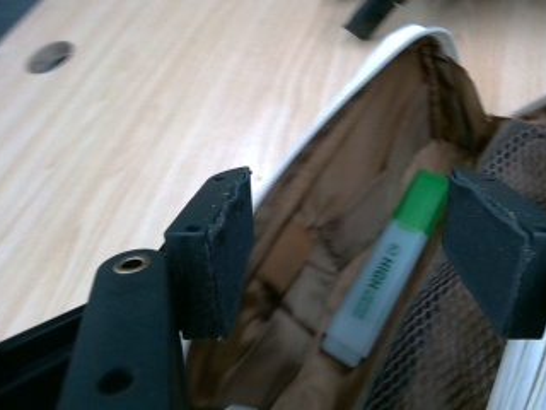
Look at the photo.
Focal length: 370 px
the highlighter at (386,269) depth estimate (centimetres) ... 20
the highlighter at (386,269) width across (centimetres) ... 2
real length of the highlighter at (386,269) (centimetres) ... 12
